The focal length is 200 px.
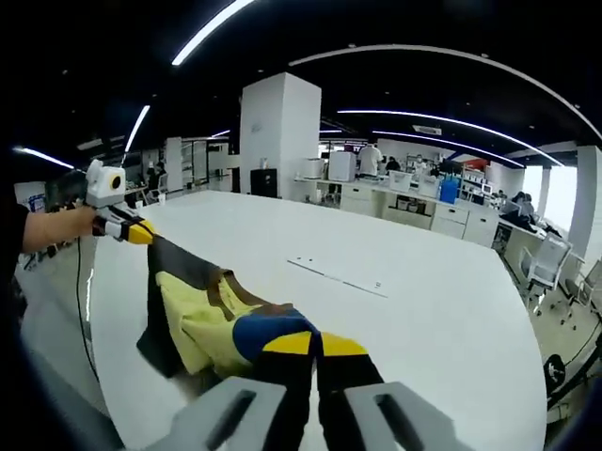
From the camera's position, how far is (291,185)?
2912mm

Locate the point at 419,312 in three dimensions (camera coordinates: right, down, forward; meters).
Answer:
(0.228, 0.152, 0.356)

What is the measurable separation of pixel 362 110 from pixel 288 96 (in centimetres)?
255.6

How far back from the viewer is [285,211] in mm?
1026

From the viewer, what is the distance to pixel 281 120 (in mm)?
2442

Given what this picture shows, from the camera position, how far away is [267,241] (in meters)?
0.67

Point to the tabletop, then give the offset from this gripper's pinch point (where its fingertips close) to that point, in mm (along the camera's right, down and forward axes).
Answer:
(423,310), offset (232, 96, 233)

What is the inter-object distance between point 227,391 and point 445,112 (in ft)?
17.12

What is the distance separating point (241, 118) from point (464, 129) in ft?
18.63

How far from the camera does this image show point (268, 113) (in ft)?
8.26

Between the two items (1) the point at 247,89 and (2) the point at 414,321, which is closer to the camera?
(2) the point at 414,321

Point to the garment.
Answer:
[202,319]

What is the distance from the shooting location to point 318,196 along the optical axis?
325.5 centimetres

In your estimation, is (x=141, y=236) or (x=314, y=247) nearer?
(x=141, y=236)

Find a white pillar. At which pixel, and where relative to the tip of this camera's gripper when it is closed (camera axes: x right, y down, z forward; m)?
(277,136), offset (-0.490, -1.558, 2.423)

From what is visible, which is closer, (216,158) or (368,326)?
(368,326)

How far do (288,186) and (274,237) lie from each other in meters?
2.32

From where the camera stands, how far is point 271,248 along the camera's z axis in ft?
2.03

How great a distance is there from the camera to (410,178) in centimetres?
194.4

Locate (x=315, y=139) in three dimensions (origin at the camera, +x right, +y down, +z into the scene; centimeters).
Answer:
(7.7, -176.1, 312.7)
